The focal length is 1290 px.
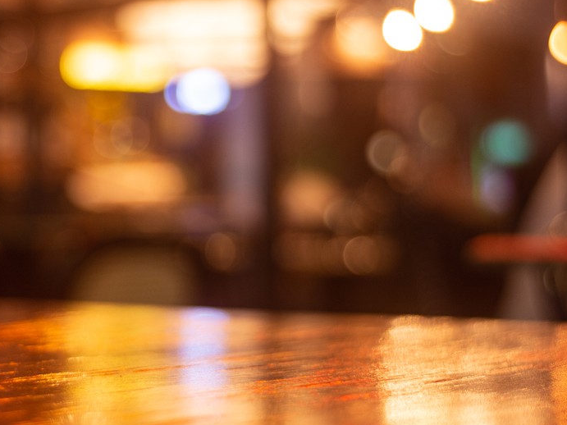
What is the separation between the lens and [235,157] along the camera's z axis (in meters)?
11.3

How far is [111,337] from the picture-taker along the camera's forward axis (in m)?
1.01

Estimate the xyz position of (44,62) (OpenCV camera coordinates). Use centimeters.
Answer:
(-105, -66, 564)

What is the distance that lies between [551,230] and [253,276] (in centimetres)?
130

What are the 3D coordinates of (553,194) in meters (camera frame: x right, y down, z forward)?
(0.83, -0.06, 4.15)

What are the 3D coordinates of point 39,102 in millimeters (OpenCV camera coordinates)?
(-1092, -493, 5723)

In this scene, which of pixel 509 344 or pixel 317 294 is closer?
pixel 509 344

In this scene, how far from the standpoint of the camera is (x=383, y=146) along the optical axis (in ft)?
35.0

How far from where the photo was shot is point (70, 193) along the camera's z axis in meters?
7.85

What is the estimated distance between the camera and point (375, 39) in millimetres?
10451

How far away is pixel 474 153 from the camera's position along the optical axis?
11.2 metres

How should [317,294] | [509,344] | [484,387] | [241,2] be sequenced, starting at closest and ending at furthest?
[484,387] < [509,344] < [317,294] < [241,2]

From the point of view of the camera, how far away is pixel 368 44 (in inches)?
411

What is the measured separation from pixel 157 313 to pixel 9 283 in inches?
152

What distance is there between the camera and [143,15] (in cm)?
884

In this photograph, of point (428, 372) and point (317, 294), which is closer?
point (428, 372)

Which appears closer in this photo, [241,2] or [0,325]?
[0,325]

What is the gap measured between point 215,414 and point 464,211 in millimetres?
6183

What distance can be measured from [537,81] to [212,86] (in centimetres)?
267

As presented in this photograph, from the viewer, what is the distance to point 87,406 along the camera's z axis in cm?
63

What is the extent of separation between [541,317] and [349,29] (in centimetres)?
692

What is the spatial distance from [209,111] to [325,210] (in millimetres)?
2926

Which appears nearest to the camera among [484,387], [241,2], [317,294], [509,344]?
[484,387]
